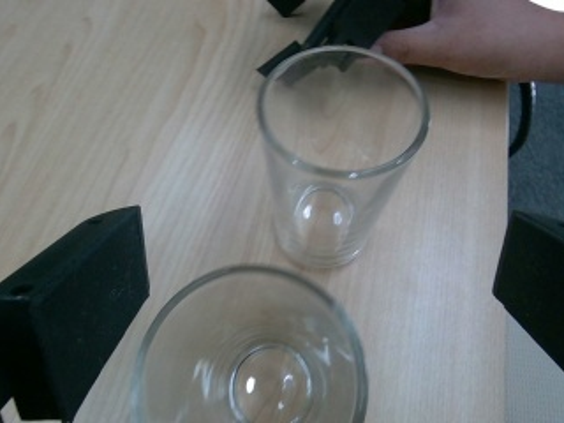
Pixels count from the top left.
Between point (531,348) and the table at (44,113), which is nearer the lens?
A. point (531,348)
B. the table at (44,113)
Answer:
A
